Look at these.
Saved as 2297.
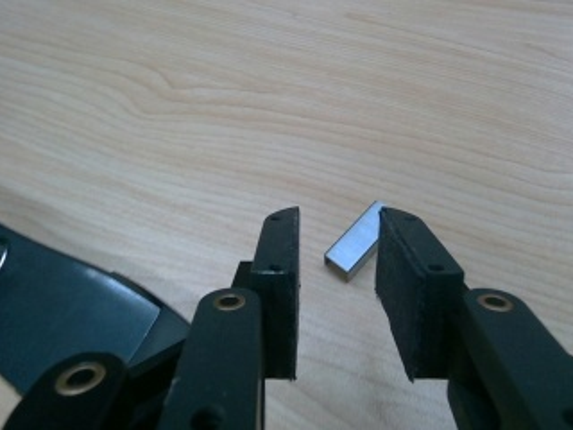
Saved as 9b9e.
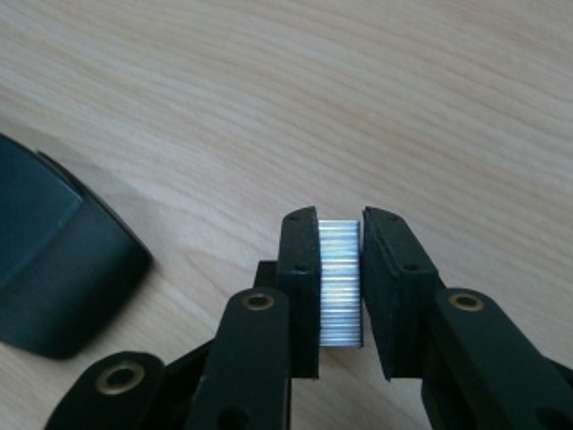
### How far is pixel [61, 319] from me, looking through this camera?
114 millimetres

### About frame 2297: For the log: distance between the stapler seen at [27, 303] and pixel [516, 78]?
260 millimetres

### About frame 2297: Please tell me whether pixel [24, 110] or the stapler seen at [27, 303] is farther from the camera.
pixel [24, 110]

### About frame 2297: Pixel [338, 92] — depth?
221 millimetres

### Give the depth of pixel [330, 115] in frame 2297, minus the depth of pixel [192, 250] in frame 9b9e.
79 millimetres

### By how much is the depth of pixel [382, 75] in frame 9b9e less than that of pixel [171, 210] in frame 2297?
31 millimetres

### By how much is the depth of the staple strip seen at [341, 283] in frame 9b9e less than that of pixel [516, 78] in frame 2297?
115 millimetres

